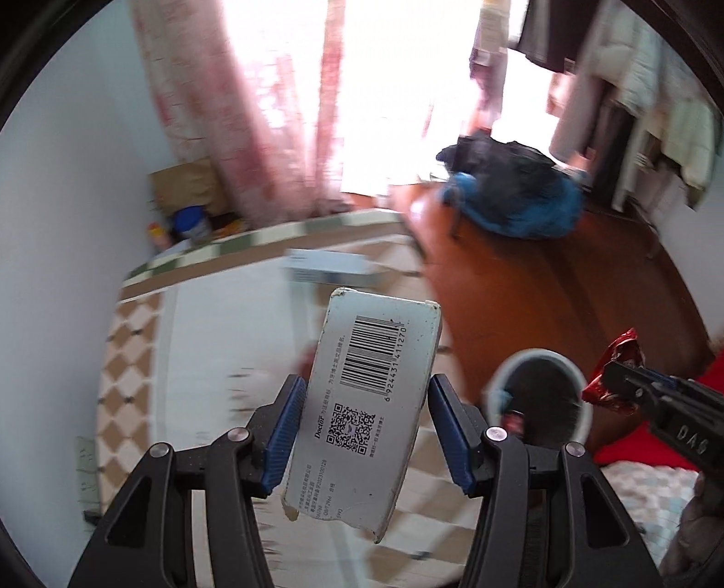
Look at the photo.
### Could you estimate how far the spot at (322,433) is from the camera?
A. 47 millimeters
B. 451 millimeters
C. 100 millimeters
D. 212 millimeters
C

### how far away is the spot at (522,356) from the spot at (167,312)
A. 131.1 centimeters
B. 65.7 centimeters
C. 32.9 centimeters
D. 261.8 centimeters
B

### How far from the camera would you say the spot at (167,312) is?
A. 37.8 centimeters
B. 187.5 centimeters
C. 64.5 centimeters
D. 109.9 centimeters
A

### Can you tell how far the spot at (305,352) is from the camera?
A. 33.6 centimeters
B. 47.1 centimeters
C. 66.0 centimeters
A

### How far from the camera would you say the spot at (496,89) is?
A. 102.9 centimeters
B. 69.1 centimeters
B

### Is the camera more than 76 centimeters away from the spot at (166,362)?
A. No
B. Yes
A

